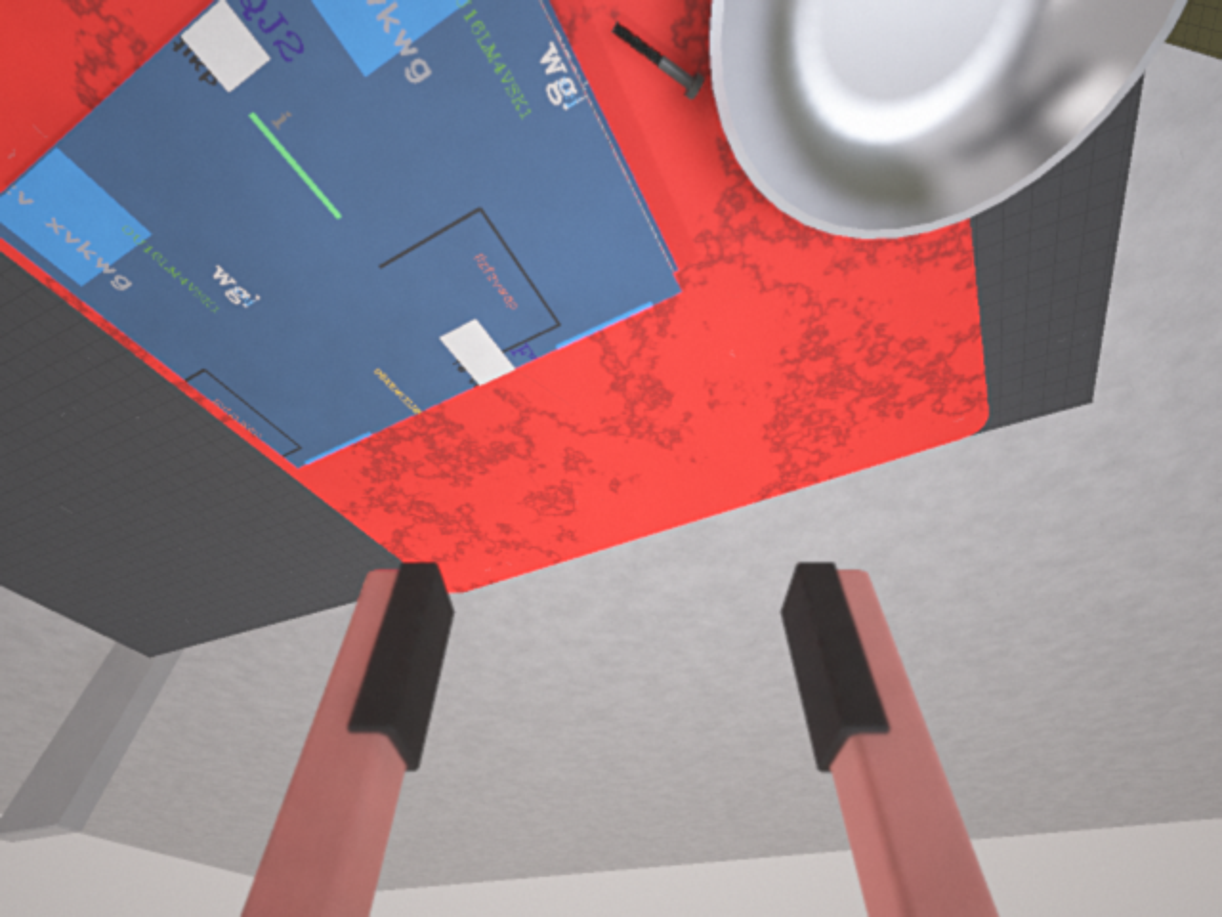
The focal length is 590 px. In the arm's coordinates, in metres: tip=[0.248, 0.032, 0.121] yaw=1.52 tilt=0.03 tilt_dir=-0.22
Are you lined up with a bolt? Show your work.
Bolt: at (661, 62)
Where the gripper would land: (618, 258)
Error right in the image ≈ 0.014 m
Error up in the image ≈ 0.059 m
Image right, in the arm's axes = (cos(yaw), sin(yaw)) = (cos(1.52), sin(1.52)) = (0.051, 0.999)
Image up, in the arm's axes = (-sin(yaw), cos(yaw)) = (-0.999, 0.051)
Move = error right × image right + error up × image up = 0.014 × (0.051, 0.999) + 0.059 × (-0.999, 0.051) = (-0.058, 0.017) m
Goal = tip + move = (0.248, 0.032) + (-0.058, 0.017) = (0.190, 0.049) m
Length of the move = √((-0.058)² + 0.017²) = 0.060 m
Lined up (within 0.02 m)? 0.060 ≥ 0.02, so no
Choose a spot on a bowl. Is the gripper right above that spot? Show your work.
Bowl: at (919, 100)
Where the gripper would land: (618, 258)
Error right in the image ≈ 0.100 m
Error up in the image ≈ 0.048 m
Image right, in the arm's axes = (cos(yaw), sin(yaw)) = (cos(1.52), sin(1.52)) = (0.051, 0.999)
Image up, in the arm's axes = (-sin(yaw), cos(yaw)) = (-0.999, 0.051)
Move = error right × image right + error up × image up = 0.100 × (0.051, 0.999) + 0.048 × (-0.999, 0.051) = (-0.043, 0.102) m
Goal = tip + move = (0.248, 0.032) + (-0.043, 0.102) = (0.205, 0.134) m
Length of the move = √((-0.043)² + 0.102²) = 0.111 m
Lined up (within 0.02 m)? 0.111 ≥ 0.02, so no
